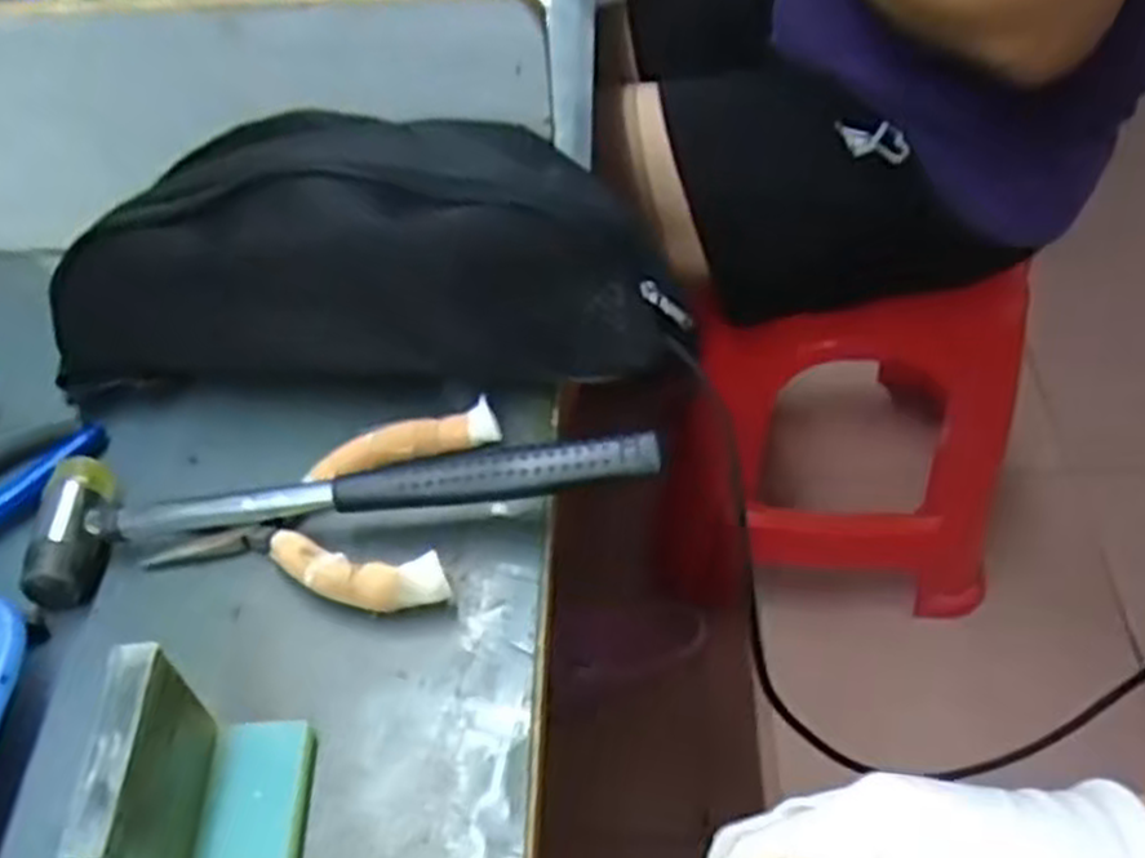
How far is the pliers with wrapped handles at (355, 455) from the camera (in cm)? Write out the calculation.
Edge pixels: (142, 565), (493, 410)
Real span across the line of sight ≈ 15.5 cm
Apparent span = √((493 - 142)² + (565 - 410)²) = 384 px
Focal length ≈ 1030 px
Distance = focal length × real span / apparent span = 1030 × 15.5 / 384 = 41.6 cm
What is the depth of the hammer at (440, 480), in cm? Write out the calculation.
Edge pixels: (20, 577), (655, 431)
Real span across the line of sight ≈ 26.2 cm
Apparent span = √((655 - 20)² + (577 - 431)²) = 652 px
Distance = focal length × real span / apparent span = 1030 × 26.2 / 652 = 41.4 cm
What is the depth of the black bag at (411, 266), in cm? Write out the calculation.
Edge pixels: (48, 289), (680, 289)
Real span across the line of sight ≈ 28.3 cm
Apparent span = 680 - 48 = 632 px
Distance = focal length × real span / apparent span = 1030 × 28.3 / 632 = 46.1 cm
